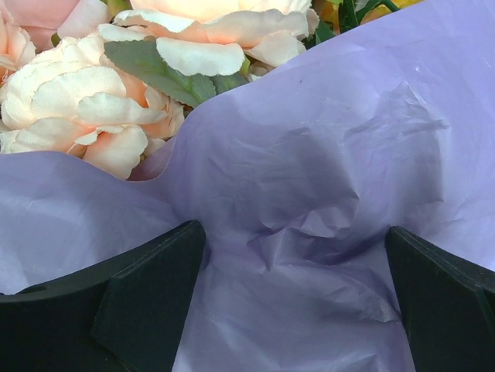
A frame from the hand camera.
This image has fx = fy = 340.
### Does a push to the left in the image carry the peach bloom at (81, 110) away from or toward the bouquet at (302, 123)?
away from

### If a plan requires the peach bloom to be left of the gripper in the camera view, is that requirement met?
yes

